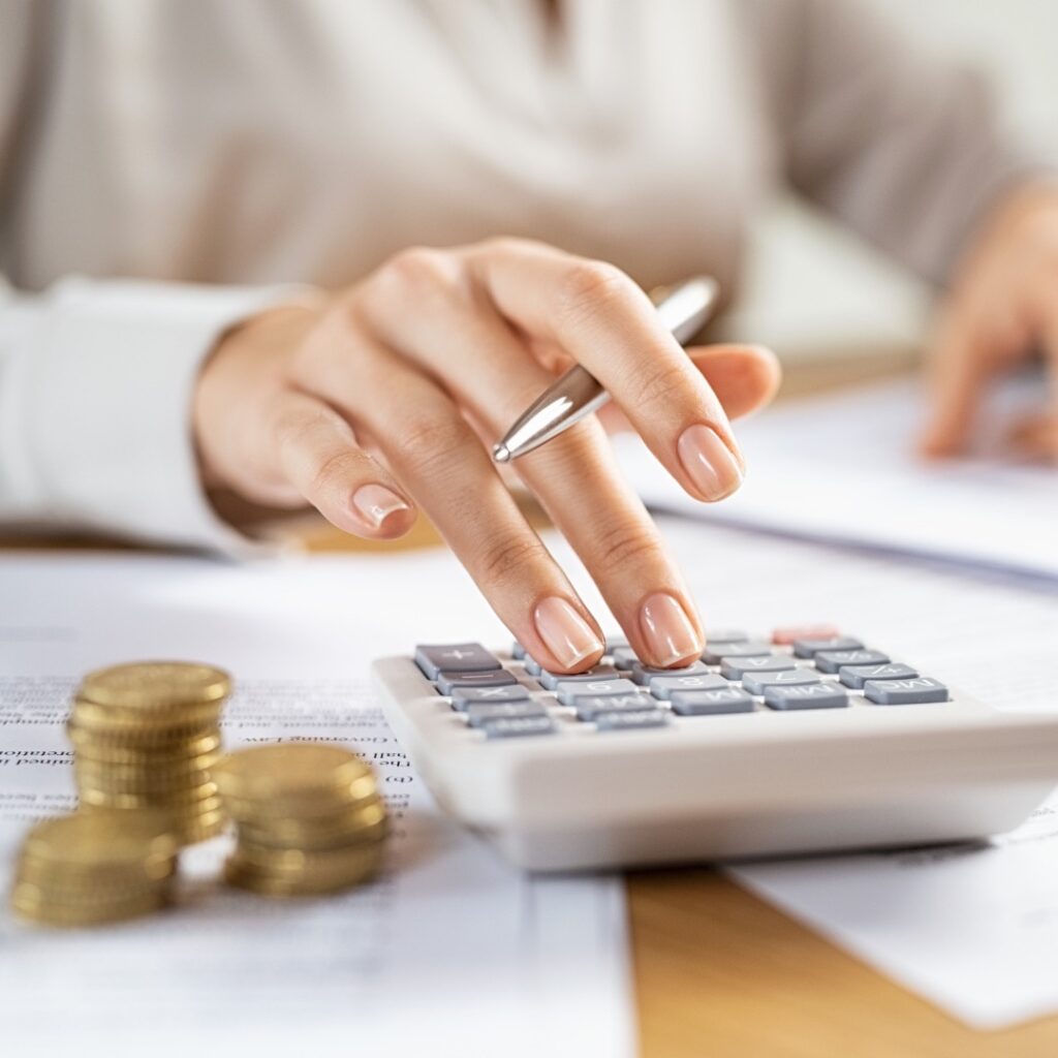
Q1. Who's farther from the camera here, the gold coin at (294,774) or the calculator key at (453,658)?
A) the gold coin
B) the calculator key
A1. B

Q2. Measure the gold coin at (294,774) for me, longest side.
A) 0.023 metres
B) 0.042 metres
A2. A

